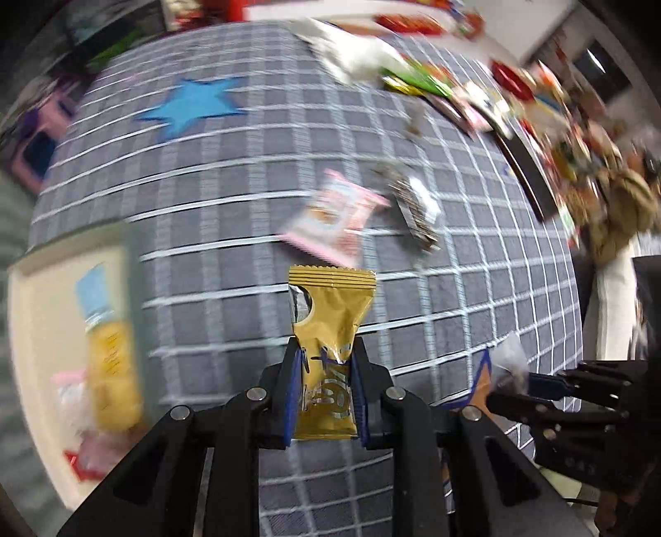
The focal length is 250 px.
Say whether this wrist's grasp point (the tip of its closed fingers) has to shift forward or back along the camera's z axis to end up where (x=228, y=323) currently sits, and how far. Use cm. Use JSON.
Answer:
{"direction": "forward", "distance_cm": 4.9}

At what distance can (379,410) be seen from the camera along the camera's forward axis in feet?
0.23

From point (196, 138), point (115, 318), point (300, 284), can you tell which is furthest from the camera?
point (196, 138)

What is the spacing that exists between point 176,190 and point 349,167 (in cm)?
16.3

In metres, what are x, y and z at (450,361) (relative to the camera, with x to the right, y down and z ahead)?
(0.115, 0.072, 0.203)

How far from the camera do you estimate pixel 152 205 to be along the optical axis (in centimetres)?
18.4

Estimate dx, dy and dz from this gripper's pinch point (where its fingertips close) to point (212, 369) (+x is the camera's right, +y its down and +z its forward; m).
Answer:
(-0.085, 0.032, 0.041)

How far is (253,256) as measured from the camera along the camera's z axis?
7.55 inches

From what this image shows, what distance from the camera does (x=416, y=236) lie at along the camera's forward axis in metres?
0.21

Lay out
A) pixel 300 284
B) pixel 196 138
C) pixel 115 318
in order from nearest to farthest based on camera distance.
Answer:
1. pixel 300 284
2. pixel 115 318
3. pixel 196 138

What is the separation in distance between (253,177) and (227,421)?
19.8cm

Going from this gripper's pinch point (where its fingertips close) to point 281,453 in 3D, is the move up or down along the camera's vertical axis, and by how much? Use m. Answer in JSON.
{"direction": "down", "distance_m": 0.103}

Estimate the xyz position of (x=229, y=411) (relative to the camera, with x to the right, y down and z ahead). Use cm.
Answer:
(-2.9, 3.9, 6.5)

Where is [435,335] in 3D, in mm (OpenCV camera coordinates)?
(98, 47, 205)

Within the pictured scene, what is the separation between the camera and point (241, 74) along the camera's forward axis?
227 millimetres

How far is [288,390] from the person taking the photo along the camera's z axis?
7.9 cm

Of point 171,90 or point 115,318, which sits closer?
point 115,318

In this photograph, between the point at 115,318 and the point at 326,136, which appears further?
the point at 326,136

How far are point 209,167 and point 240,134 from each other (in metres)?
0.05

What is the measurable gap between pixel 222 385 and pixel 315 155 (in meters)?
0.21

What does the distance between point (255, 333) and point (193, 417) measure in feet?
0.39

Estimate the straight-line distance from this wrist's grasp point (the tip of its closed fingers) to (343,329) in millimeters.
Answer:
32

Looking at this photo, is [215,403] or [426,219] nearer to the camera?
[215,403]

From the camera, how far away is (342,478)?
0.17 meters

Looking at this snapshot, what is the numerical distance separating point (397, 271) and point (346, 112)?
7.33 inches

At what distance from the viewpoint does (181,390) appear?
16.3 centimetres

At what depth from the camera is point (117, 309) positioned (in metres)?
0.16
